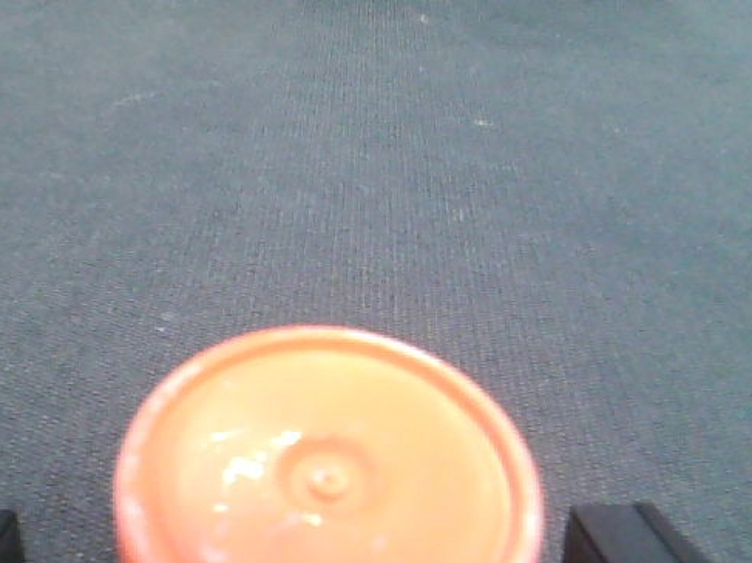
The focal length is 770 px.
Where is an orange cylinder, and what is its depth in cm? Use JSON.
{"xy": [328, 502], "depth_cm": 8.1}
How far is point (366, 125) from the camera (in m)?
0.299
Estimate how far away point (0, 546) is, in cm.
9.6
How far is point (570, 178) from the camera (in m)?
0.286
